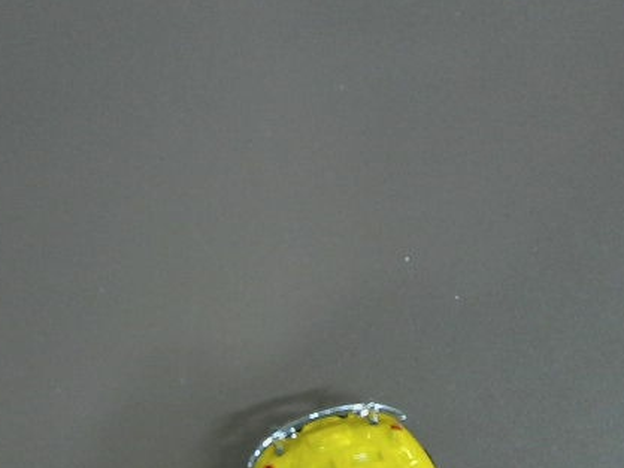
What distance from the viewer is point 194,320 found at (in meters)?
0.20

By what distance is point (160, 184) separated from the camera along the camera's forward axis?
20.6 centimetres

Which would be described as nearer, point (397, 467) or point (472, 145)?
point (397, 467)

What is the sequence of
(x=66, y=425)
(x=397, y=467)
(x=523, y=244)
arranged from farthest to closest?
(x=523, y=244) > (x=66, y=425) > (x=397, y=467)

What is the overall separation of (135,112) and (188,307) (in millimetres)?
62

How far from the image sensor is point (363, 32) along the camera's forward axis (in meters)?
0.23

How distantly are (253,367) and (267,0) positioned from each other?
0.387 feet

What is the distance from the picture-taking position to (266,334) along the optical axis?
20.0 centimetres

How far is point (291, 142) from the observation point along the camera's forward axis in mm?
214

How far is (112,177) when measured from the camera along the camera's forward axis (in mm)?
206

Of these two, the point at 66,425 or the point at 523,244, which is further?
the point at 523,244

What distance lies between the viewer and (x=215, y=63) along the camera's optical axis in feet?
0.72

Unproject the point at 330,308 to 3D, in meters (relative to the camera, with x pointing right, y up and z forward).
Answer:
(0.006, -0.022, 0.204)

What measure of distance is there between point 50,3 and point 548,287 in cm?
17.9

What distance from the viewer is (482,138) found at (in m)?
0.22

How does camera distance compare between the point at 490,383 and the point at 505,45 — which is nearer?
the point at 490,383

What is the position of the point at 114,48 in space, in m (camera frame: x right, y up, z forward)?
(-0.061, 0.057, 0.218)

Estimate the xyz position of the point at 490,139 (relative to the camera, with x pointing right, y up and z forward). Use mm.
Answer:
(57, 30, 222)

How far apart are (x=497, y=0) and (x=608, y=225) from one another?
0.08m

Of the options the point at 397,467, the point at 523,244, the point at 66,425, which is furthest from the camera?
the point at 523,244

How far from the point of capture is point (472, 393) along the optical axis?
201 mm

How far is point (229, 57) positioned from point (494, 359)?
0.12 meters

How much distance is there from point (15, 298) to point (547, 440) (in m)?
0.16
